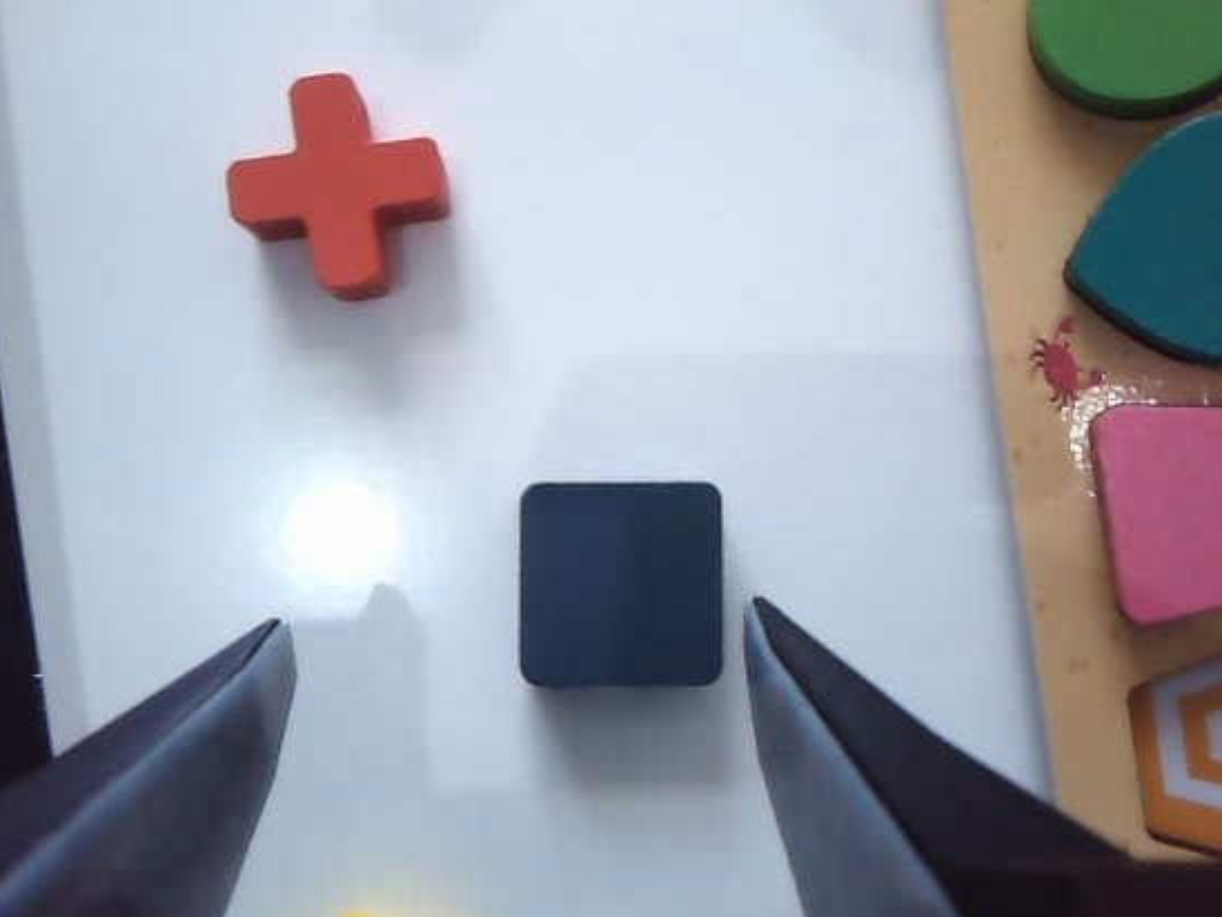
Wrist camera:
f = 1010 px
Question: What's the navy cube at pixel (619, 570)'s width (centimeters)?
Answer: 3.4 centimeters

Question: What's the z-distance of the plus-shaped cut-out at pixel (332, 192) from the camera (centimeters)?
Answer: 17.4 centimeters

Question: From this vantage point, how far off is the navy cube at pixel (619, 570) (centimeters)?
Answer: 17.2 centimeters

